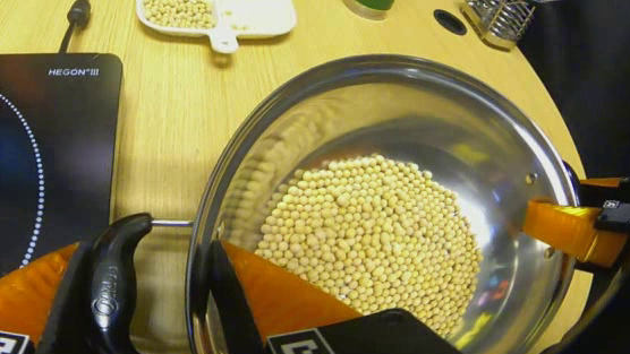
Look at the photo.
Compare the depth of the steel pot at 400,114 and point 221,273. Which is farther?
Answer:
The steel pot at 400,114
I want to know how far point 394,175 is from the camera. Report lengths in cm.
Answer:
24.9 cm
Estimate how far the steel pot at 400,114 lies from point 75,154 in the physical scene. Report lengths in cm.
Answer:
19.7 cm
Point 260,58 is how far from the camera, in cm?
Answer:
28.6 cm
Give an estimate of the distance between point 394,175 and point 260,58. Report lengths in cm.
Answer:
15.5 cm
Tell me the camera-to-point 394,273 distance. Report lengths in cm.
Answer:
21.4 cm
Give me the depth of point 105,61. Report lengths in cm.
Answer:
18.2 cm
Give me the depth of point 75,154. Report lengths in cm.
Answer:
15.1 cm
